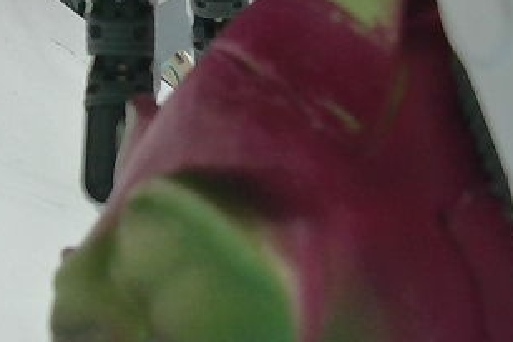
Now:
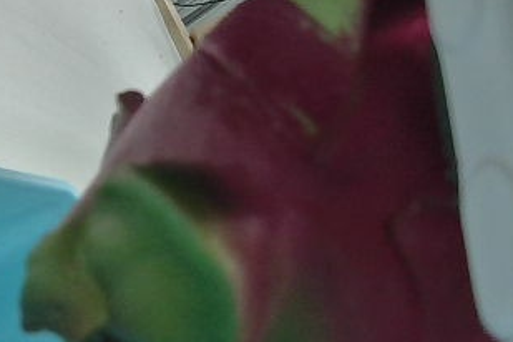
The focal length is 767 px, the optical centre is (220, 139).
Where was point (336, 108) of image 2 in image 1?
moved
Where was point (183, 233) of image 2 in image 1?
moved
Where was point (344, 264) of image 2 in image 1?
moved
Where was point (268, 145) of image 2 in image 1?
moved
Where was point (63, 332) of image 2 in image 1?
on the gripper
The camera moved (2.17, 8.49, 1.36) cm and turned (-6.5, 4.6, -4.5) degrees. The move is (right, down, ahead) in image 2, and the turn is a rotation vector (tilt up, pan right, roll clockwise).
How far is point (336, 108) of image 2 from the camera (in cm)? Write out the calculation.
Same point in image 1: it moved, so can't triangulate
Estimated depth ≈ 9.2 cm
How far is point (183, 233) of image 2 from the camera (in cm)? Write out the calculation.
Same point in image 1: it moved, so can't triangulate
Estimated depth ≈ 9.2 cm
